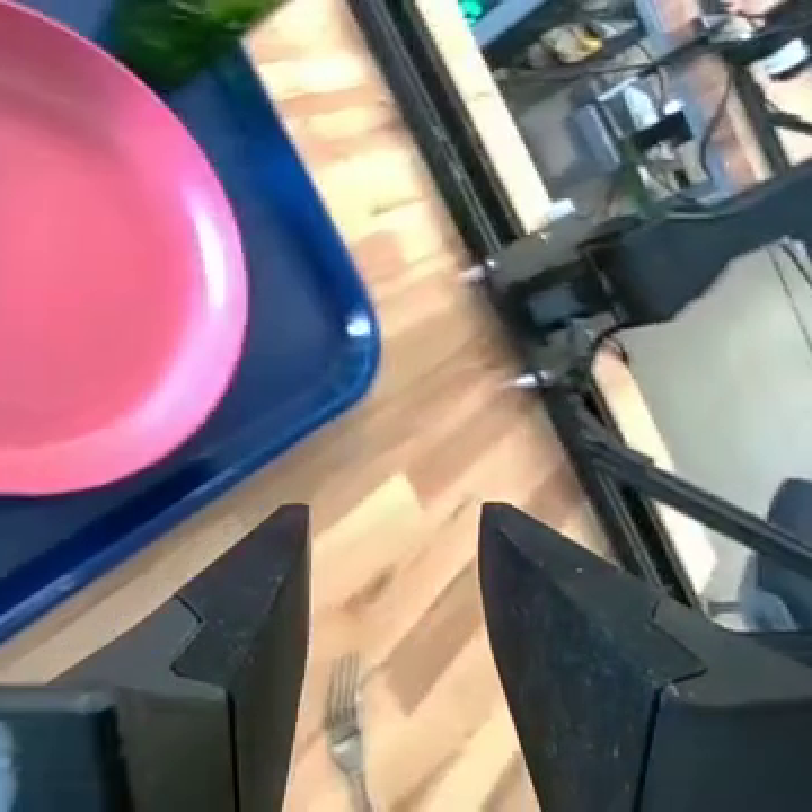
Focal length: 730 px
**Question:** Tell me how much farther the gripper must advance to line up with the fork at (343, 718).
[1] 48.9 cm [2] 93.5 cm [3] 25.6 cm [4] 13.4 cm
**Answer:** [3] 25.6 cm

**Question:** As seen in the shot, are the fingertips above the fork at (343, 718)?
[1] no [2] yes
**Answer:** [2] yes

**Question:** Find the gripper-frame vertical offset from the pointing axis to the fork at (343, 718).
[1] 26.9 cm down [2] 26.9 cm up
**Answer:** [1] 26.9 cm down

